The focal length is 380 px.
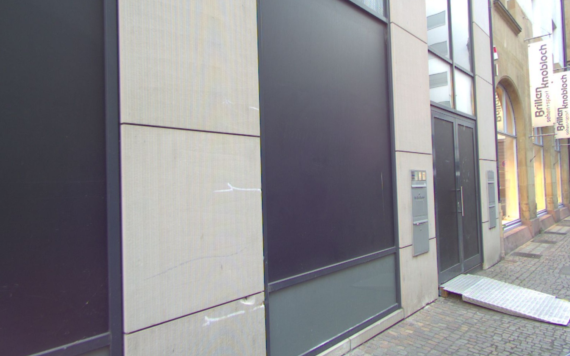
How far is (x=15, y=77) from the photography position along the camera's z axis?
155 centimetres

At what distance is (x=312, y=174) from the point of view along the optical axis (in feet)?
10.1

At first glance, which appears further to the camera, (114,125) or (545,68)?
(545,68)

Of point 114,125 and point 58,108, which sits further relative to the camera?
point 114,125

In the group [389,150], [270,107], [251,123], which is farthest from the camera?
[389,150]

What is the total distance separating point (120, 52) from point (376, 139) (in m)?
2.59

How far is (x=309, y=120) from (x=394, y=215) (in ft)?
5.36

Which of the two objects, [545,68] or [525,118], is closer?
[525,118]

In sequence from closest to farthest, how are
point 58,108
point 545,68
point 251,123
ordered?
point 58,108, point 251,123, point 545,68

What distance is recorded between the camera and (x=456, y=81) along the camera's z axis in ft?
18.3

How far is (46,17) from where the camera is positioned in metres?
1.62

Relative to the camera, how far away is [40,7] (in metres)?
1.60

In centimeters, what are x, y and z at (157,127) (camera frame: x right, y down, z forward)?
(-69, -26, 201)

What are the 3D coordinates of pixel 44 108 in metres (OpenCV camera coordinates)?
(-1.06, -0.29, 1.61)

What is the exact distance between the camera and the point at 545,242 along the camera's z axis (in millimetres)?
8822

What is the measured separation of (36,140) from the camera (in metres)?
1.62

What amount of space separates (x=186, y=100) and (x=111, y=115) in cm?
44

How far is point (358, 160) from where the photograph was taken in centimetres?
353

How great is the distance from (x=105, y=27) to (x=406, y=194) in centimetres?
332

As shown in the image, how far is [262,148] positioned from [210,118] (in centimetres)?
44

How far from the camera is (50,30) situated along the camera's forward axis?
166cm

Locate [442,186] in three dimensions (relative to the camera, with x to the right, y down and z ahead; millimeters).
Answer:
(2070, 98, 5003)

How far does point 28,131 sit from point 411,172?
3678 millimetres
